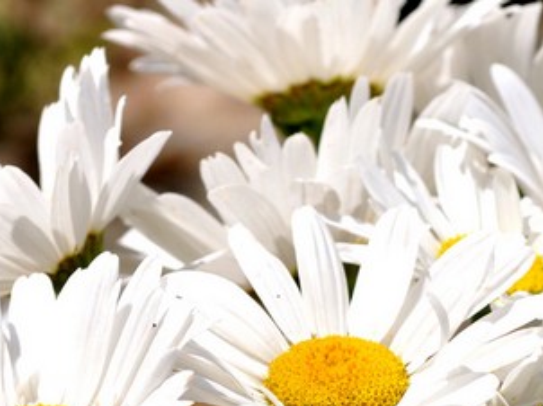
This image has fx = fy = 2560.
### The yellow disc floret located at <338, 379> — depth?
48.5 centimeters, roughly.

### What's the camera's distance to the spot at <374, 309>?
Approximately 50.1 centimeters.

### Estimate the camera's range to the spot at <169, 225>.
I'd say 53.4 centimeters.

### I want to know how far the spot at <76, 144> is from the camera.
50.4 centimeters.

